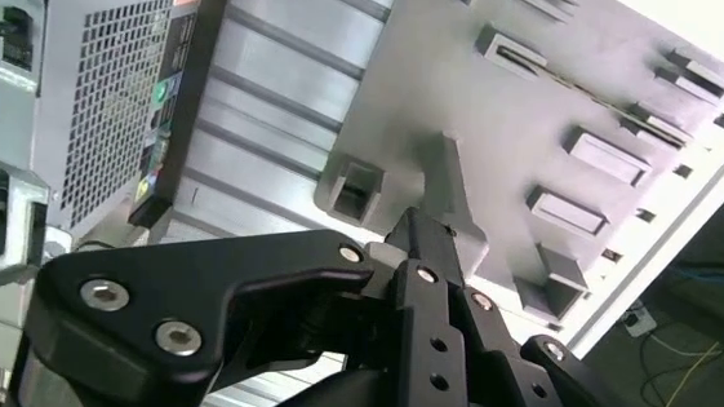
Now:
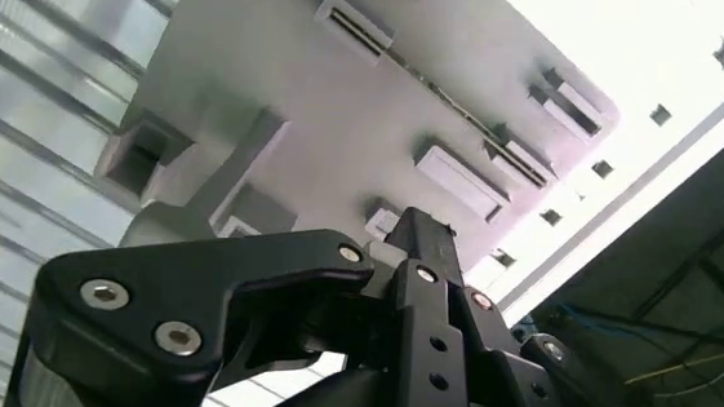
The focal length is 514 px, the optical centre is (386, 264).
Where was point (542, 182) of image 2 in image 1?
[681, 144]
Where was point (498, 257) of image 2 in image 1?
[640, 215]
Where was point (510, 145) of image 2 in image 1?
[650, 119]
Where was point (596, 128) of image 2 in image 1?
[722, 90]
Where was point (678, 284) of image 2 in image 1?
out of view
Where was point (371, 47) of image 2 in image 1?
[529, 68]
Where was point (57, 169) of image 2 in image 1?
[275, 215]
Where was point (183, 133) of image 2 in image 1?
[378, 166]
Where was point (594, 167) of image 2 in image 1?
[715, 121]
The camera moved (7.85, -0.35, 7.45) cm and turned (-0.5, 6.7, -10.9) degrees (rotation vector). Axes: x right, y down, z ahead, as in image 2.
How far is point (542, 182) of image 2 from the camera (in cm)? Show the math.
Same point in image 1: (681, 144)
Lens distortion: small
Corrected for the turn = (681, 144) rotated by (0.5, -6.7, 10.9) degrees = (623, 196)
Disparity in x = 623 - 542 = 81 px
Pixels from centre = 623 - 386 = 237 px
Depth = (focal length * move right - pixels from centre * move ahead) / disparity = (514 * 7.85 - 237 * 7.45) / 81 = (4034.9 - 1765.65) / 81 = 2269.25 / 81 = 28.0 cm
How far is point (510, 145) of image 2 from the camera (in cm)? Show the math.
Same point in image 1: (650, 119)
Lens distortion: small
Corrected for the turn = (650, 119) rotated by (0.5, -6.7, 10.9) degrees = (600, 166)
Disparity in x = 600 - 510 = 90 px
Pixels from centre = 600 - 386 = 214 px
Depth = (focal length * move right - pixels from centre * move ahead) / disparity = (514 * 7.85 - 214 * 7.45) / 90 = (4034.9 - 1594.3) / 90 = 2440.6 / 90 = 27.1 cm
